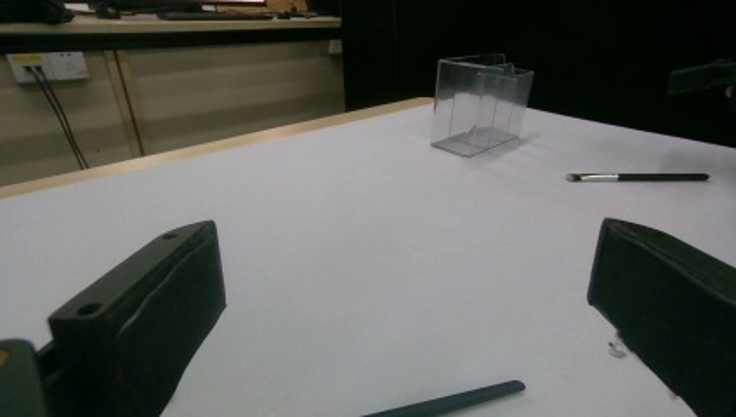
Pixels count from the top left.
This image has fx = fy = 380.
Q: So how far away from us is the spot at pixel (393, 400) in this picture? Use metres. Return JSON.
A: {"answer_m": 0.168}
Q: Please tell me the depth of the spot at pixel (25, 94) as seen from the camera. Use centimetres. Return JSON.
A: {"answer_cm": 109.4}
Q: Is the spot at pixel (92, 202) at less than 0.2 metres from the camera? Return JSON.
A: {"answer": false}
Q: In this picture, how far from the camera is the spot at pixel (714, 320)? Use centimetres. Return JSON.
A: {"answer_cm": 5.4}
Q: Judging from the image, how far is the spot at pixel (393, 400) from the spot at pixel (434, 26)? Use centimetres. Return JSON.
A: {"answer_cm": 116.4}
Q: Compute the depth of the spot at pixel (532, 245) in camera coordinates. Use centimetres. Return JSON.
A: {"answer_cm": 28.2}
